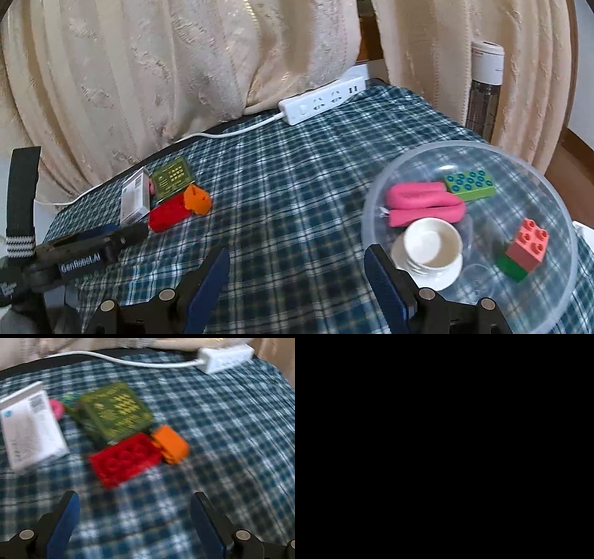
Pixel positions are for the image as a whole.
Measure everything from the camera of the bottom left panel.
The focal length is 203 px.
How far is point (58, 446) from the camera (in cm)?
19.4
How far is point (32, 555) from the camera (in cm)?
6.2
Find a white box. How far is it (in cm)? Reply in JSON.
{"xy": [31, 427], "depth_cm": 20.0}
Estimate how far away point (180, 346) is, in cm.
36.7
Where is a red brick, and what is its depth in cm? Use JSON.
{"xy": [125, 460], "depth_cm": 19.9}
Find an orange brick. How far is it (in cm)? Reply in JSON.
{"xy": [171, 443], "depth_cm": 19.9}
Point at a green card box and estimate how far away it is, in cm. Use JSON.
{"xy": [116, 411], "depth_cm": 21.4}
